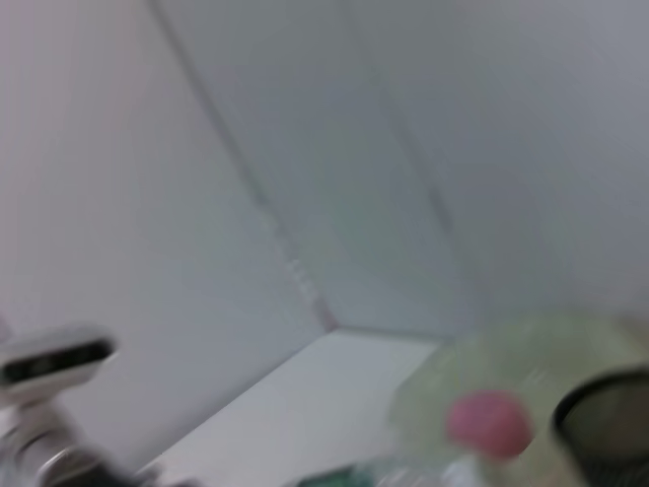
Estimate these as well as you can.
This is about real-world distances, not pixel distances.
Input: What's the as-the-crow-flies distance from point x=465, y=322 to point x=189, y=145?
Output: Looks like 48.1 cm.
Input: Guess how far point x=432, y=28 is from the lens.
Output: The depth is 53.9 cm.
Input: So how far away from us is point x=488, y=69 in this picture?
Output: It's 51.4 cm away.
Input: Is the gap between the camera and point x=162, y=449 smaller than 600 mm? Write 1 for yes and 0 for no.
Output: 0
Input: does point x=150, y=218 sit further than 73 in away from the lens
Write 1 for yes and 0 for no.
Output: 0
